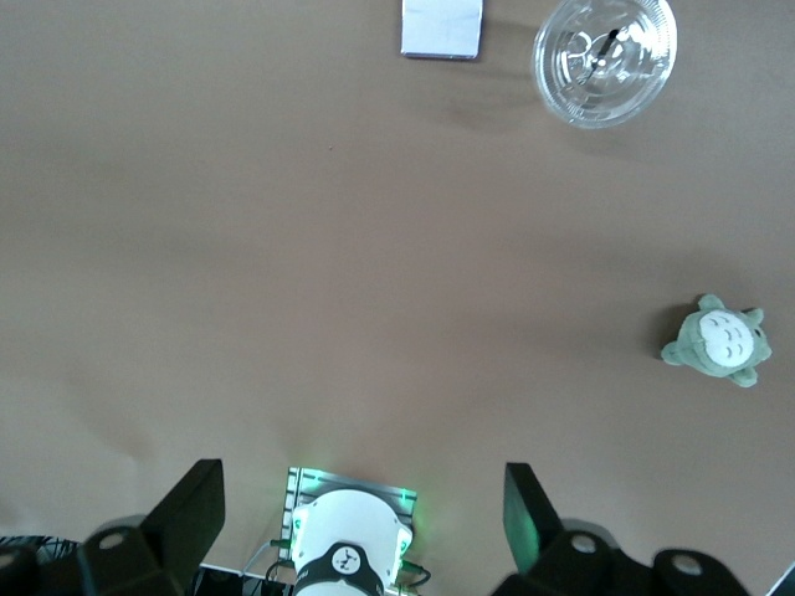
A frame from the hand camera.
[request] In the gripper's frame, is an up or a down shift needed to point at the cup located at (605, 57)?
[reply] It's up.
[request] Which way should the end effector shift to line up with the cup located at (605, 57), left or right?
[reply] From what I can see, right.
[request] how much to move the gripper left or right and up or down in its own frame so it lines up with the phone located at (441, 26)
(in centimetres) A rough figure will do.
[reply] You'd move 5 cm right and 28 cm up.
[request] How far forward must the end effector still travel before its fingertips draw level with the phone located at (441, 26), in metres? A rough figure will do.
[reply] 0.33 m from the fingertips.
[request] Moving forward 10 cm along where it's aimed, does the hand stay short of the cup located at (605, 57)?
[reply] Yep.
